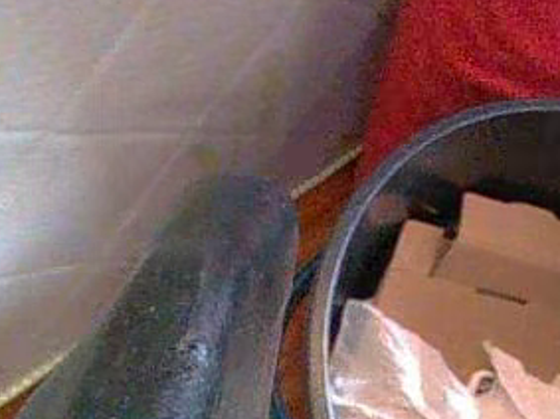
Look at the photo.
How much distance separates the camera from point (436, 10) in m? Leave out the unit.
0.459

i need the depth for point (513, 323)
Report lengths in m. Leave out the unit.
0.502

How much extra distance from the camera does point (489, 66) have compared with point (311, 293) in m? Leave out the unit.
0.077

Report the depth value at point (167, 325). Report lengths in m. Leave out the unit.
0.070

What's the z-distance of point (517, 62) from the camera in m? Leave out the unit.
0.448

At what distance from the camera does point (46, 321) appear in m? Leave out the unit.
0.586

